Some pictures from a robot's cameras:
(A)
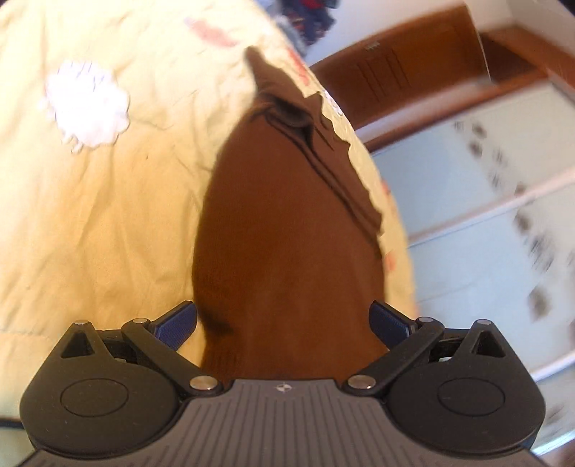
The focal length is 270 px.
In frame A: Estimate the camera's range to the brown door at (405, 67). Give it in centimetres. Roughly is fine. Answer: Depth: 208 cm.
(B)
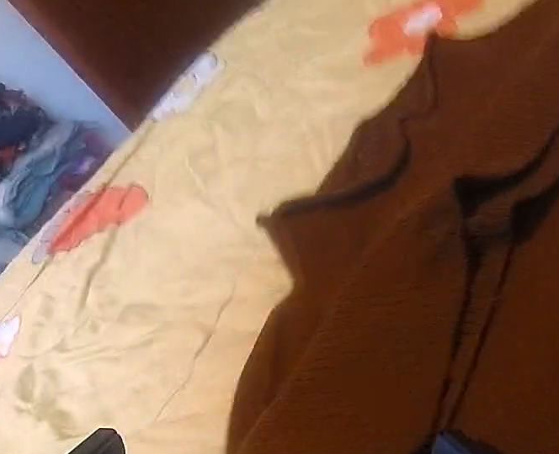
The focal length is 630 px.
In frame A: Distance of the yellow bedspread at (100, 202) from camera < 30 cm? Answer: yes
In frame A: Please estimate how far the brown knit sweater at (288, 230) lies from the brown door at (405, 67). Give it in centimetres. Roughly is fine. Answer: Around 279 cm.
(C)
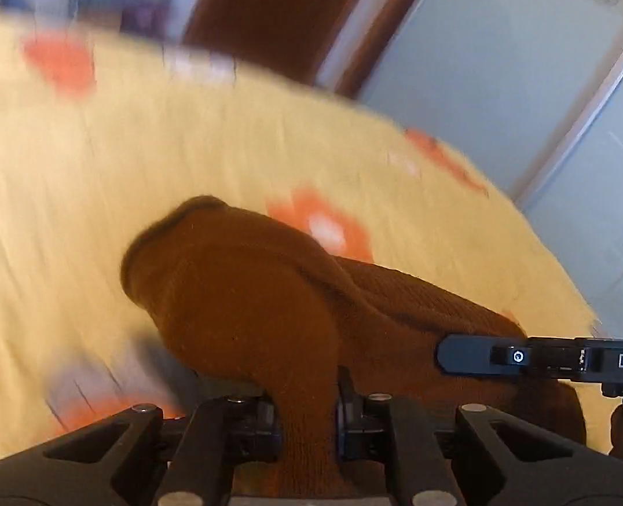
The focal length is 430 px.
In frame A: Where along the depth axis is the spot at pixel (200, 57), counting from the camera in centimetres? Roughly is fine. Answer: Close to 22 cm.
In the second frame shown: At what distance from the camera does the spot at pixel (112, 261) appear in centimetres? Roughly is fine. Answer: The depth is 46 cm.
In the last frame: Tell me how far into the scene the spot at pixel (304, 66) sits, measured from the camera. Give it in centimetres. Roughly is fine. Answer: About 247 cm.
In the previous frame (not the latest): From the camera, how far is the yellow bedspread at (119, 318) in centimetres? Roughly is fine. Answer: Estimated at 39 cm.
